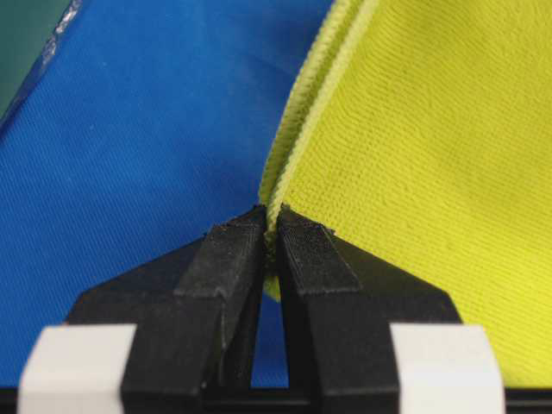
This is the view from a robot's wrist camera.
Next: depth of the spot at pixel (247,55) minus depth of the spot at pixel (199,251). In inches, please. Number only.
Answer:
4.5
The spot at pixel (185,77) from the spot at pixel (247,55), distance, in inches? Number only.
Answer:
1.0
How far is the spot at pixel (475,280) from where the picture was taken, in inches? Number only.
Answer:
7.2
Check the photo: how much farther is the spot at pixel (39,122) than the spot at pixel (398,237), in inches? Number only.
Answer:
1.5
